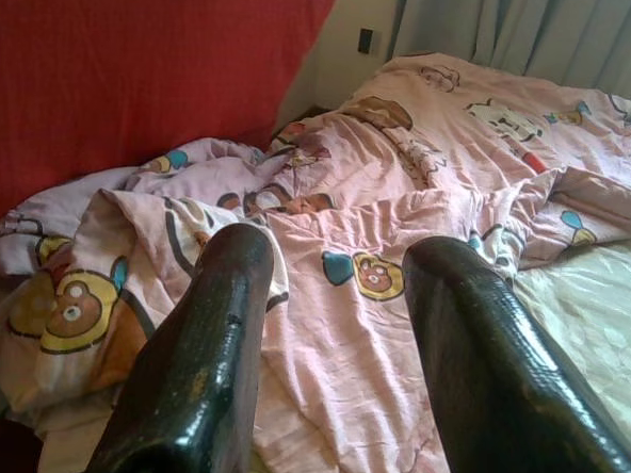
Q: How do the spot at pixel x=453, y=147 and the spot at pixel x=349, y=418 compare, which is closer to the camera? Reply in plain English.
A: The spot at pixel x=349, y=418, it seems.
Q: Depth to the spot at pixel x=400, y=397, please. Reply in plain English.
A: 442 mm from the camera.
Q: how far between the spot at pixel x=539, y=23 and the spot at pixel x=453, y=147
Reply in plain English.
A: Just about 745 mm.
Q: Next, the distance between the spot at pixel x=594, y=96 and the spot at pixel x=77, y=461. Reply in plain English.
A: Roughly 1400 mm in a straight line.
